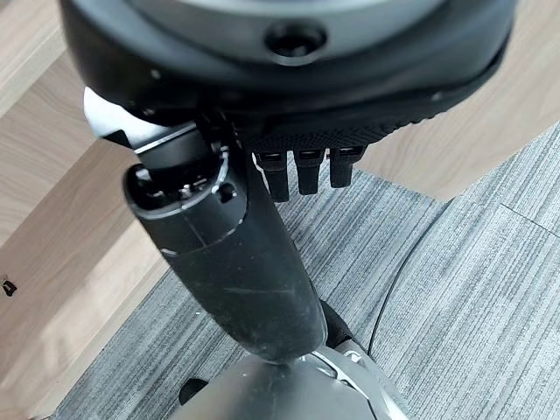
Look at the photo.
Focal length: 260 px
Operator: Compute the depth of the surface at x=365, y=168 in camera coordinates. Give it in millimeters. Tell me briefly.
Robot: In camera coordinates, the surface at x=365, y=168 has a depth of 553 mm.
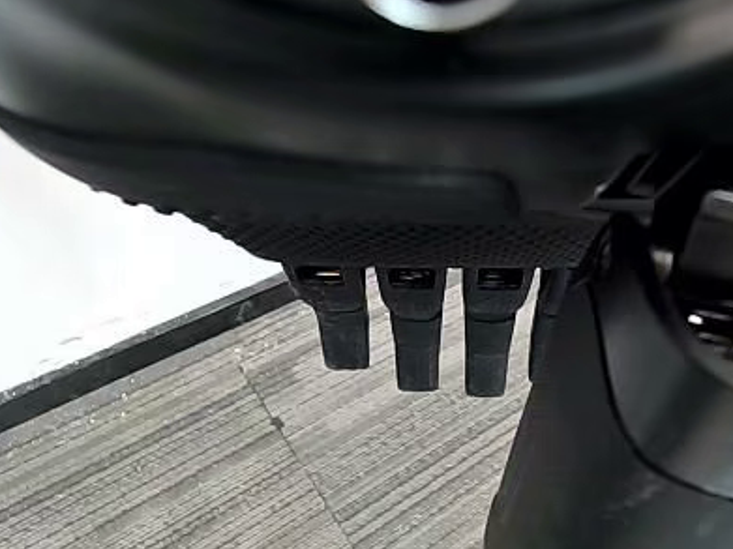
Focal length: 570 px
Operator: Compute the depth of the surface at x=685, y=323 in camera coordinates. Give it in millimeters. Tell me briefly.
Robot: In camera coordinates, the surface at x=685, y=323 has a depth of 49 mm.
